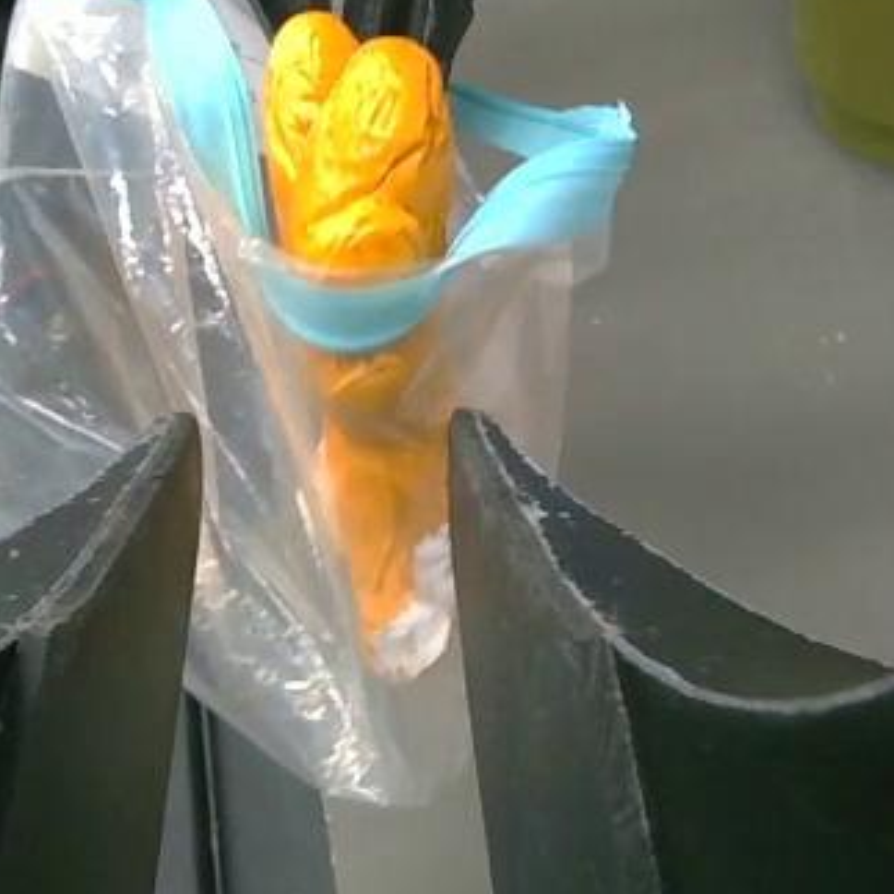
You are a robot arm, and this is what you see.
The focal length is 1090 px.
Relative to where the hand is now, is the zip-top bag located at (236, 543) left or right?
left
